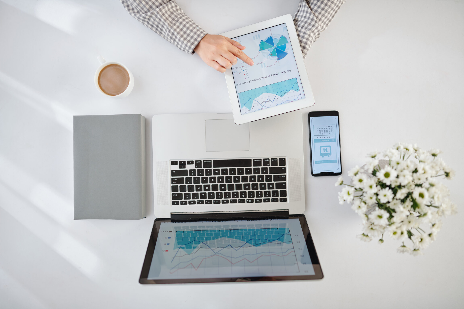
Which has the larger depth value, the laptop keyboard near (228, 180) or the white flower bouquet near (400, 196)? The laptop keyboard, by depth.
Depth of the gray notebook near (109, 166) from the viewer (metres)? 0.683m from the camera.
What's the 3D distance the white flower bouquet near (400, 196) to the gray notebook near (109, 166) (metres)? Somewhere around 0.609m.
